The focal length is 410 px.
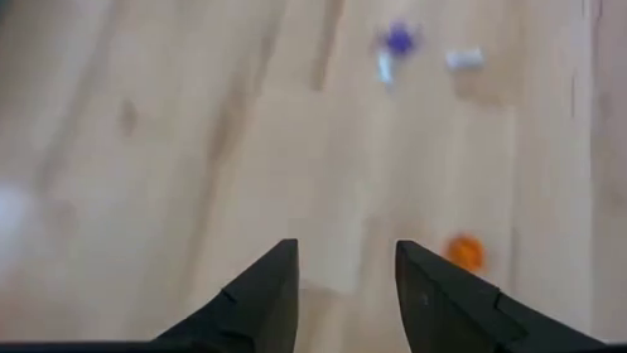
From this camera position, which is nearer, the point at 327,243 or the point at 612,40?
the point at 327,243

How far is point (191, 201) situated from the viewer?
0.26m

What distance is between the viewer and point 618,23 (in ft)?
0.95

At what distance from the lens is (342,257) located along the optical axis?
9.57 inches

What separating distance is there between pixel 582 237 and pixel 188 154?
0.25 m

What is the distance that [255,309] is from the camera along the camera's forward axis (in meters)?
0.07

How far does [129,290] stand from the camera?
24.1 centimetres

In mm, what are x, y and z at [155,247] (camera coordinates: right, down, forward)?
(-97, 44, 249)

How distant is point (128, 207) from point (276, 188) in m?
0.10

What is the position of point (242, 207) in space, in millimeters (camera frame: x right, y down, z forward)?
(-44, 19, 256)

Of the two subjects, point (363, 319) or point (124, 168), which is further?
point (124, 168)

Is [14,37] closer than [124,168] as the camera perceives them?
No

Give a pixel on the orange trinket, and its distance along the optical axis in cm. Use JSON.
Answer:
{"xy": [466, 254], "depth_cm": 23.6}

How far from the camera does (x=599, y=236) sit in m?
0.24

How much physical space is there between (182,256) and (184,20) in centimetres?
17.6

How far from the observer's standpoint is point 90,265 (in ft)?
0.81

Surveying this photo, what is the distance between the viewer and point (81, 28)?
30.8 centimetres

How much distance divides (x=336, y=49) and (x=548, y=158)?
0.518 feet
